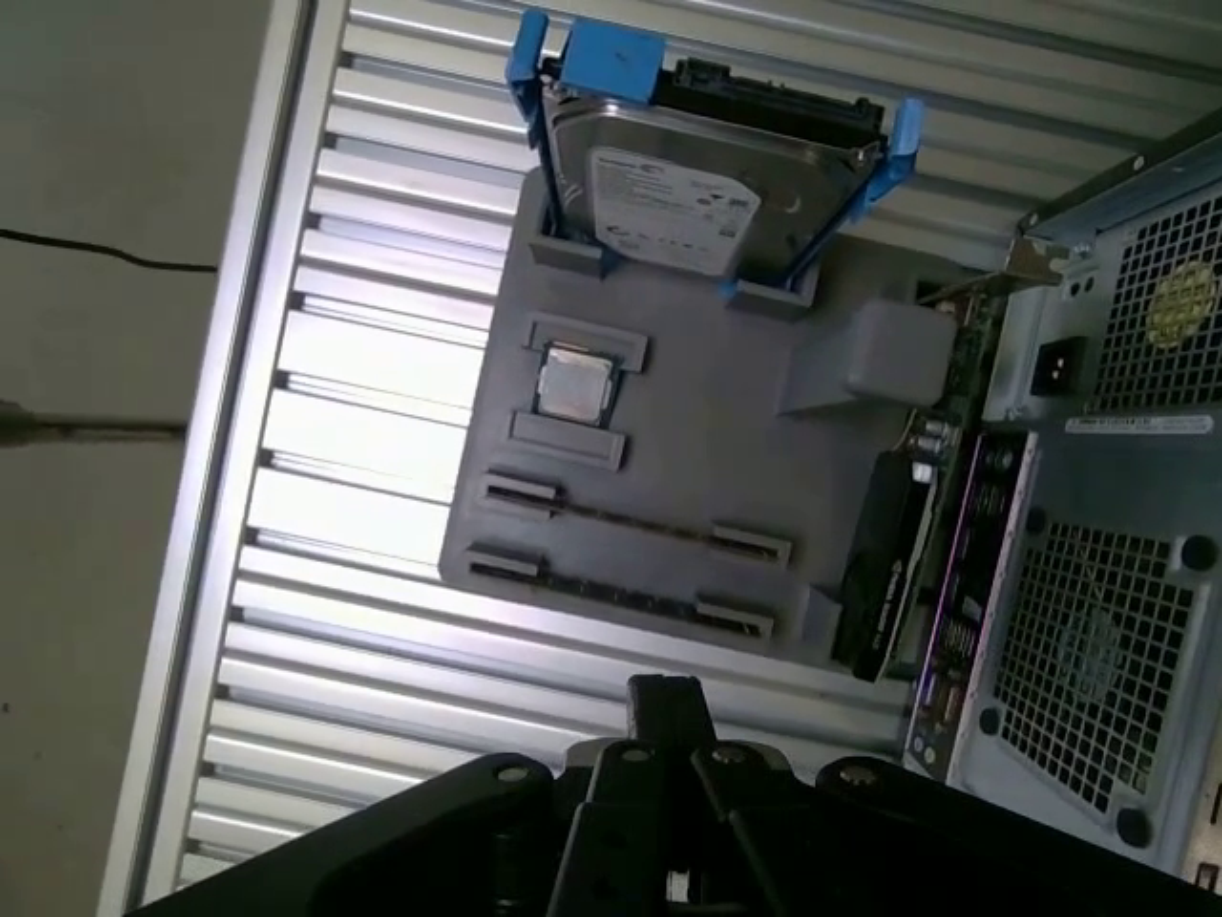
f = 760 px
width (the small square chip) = 0.036 m
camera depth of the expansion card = 0.291 m
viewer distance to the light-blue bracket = 0.220 m
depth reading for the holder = 0.361 m
